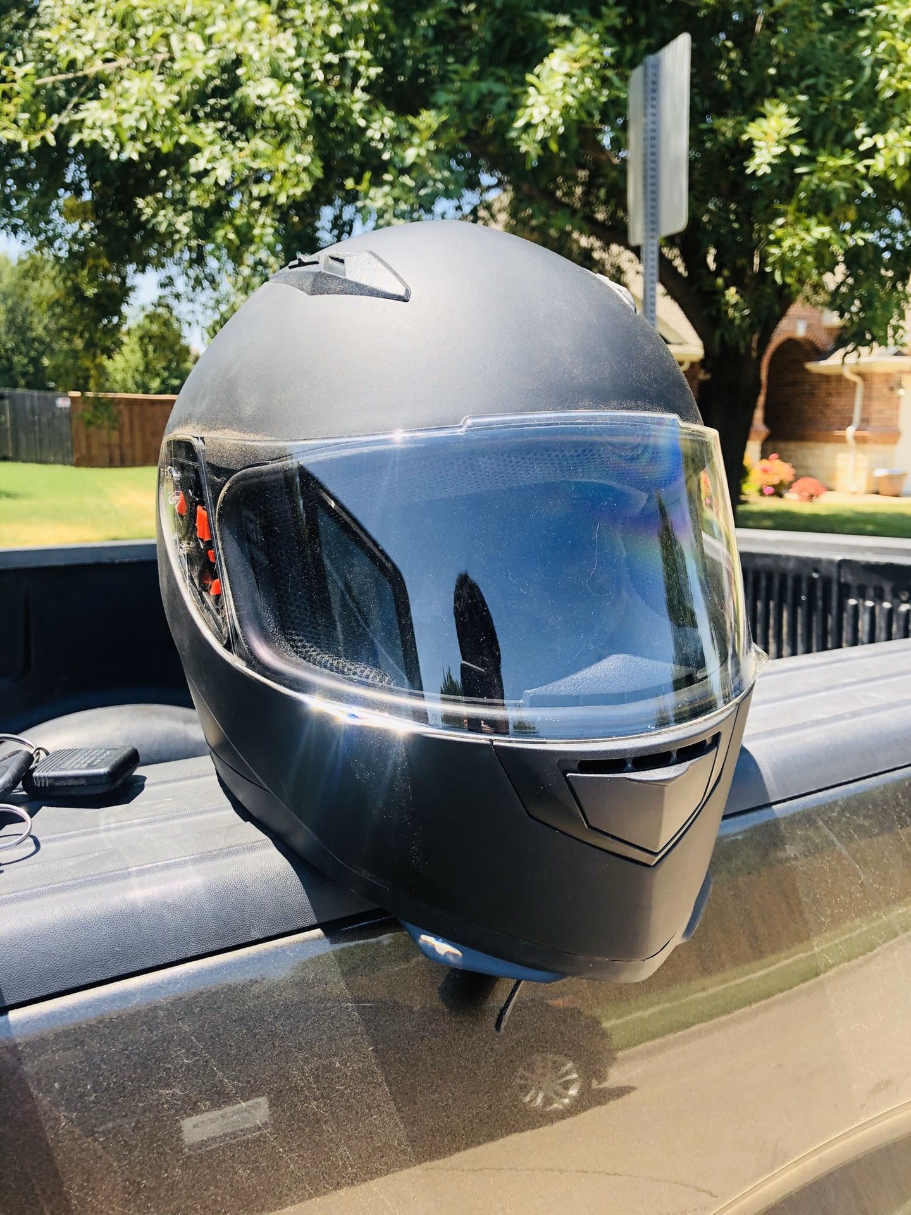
- How far is pixel (546, 543) from where the picture was taken?
- 0.675 meters
- Depth estimate for the black key fob at (80, 772), please.
- 0.722 meters
- Let me know the depth of the clear face shield at (472, 571).
- 0.667 meters
- So how far is the black key fob at (80, 772) from the helmet chin vent at (646, 759)?
- 0.244 meters
